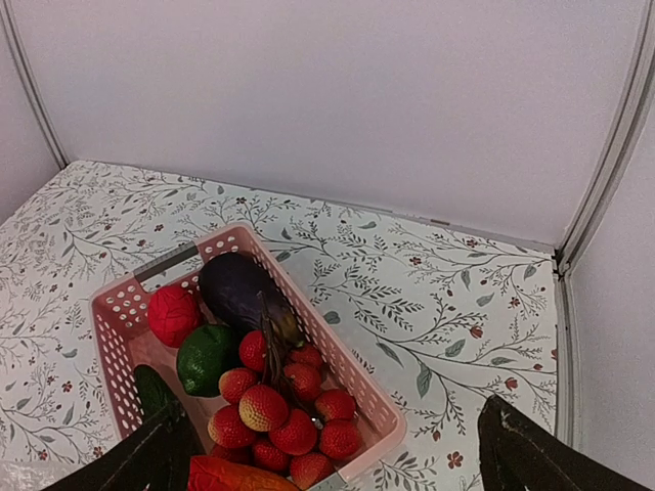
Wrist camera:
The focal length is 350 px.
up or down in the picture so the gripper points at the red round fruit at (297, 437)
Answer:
down
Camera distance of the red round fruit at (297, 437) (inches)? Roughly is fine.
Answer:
approx. 10 in
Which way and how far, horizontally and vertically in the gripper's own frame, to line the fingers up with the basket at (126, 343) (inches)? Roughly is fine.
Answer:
left 10 in and down 7 in
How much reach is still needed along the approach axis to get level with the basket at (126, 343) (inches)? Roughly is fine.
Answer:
approx. 8 in
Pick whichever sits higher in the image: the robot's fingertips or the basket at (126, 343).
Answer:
the basket at (126, 343)
